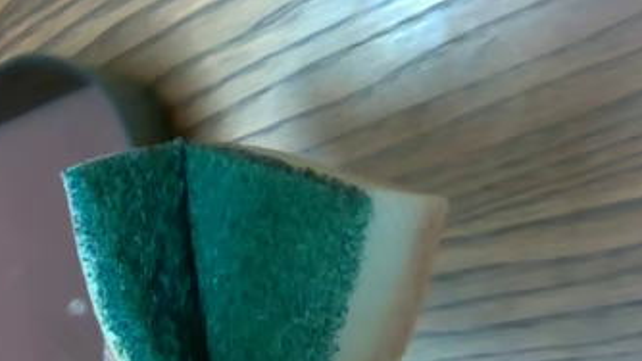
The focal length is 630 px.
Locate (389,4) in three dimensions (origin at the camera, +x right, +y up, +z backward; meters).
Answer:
(0.017, 0.047, -0.178)

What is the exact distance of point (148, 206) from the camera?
8.2 cm

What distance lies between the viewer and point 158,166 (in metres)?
0.083

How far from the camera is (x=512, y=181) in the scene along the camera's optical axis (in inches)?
7.12

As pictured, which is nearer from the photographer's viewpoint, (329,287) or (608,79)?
(329,287)

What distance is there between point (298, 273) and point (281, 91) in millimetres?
109

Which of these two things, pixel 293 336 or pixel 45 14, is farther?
pixel 45 14

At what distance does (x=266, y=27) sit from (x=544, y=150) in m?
0.083

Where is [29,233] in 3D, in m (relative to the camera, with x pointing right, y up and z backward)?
(-0.105, -0.019, -0.211)

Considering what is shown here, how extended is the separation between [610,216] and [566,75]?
0.039m

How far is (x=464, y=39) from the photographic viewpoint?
0.176 metres

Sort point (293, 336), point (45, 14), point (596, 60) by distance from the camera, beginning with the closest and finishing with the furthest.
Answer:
point (293, 336)
point (596, 60)
point (45, 14)

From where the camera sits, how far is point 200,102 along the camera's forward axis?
19.3cm

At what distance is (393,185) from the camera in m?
0.187

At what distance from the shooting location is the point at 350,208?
0.093 meters

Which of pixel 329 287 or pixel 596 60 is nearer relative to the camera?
pixel 329 287

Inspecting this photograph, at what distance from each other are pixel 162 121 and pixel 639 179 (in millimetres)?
130

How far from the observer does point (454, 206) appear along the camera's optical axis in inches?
7.29

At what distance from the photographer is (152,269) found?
8.0 cm

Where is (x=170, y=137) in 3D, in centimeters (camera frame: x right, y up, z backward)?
(-4.8, 1.4, -19.5)

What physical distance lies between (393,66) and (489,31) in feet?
0.083

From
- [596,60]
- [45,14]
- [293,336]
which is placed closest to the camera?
[293,336]

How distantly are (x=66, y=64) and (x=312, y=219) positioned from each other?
0.101 metres
